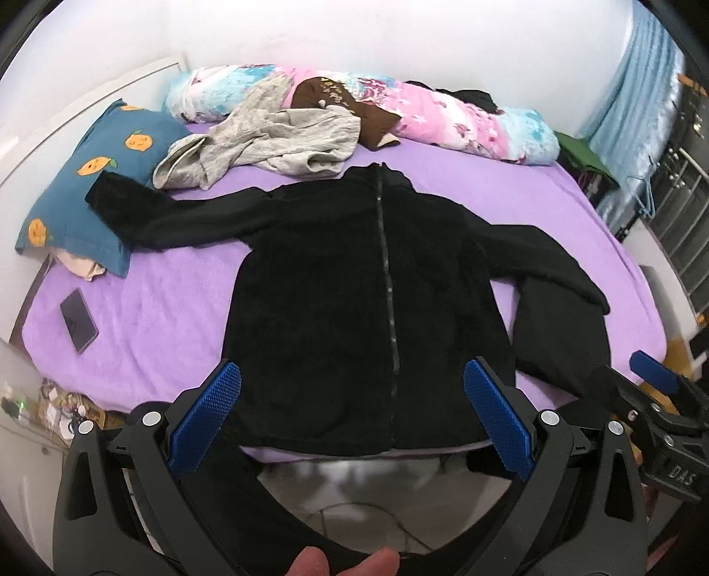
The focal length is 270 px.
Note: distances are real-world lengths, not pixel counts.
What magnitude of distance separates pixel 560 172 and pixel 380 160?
1008mm

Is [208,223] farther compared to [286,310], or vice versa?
[208,223]

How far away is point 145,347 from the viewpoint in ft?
1.270

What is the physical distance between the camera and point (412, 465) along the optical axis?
706mm

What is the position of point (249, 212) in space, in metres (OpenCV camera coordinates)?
(-0.218, -0.169, 0.552)

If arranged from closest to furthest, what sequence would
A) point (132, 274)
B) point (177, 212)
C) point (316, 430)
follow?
point (316, 430)
point (132, 274)
point (177, 212)

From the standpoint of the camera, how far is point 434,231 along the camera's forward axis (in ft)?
2.019

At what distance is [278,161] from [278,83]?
0.475 meters

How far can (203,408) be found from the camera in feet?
0.261

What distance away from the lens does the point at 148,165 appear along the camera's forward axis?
1.727 feet

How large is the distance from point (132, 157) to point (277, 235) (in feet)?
1.593

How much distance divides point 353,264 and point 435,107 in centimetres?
93.6

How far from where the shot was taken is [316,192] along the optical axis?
65.0 cm

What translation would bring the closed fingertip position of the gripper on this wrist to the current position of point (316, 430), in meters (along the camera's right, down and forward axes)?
(-0.050, 0.176, 0.238)

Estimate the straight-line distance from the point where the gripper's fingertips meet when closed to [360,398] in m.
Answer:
0.303

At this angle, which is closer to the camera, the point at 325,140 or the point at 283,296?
the point at 283,296

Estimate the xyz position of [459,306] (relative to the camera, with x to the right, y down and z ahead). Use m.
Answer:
(0.218, 0.033, 0.512)

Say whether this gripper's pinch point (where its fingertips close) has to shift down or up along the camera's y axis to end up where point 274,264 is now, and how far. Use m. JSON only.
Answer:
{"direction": "up", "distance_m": 0.082}

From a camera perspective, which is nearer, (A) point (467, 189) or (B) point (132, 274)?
(B) point (132, 274)

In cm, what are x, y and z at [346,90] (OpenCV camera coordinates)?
(-1.5, -82.0, 91.0)

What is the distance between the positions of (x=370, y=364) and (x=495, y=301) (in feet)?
0.997

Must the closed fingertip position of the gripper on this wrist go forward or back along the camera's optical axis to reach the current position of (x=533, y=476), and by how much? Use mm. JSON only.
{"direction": "back", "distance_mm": 86}

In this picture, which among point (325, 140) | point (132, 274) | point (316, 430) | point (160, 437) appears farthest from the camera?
point (325, 140)

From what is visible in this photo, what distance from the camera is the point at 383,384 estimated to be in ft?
1.365

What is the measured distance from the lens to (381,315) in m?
0.484

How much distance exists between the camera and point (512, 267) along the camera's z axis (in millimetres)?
546

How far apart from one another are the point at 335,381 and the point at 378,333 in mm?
111
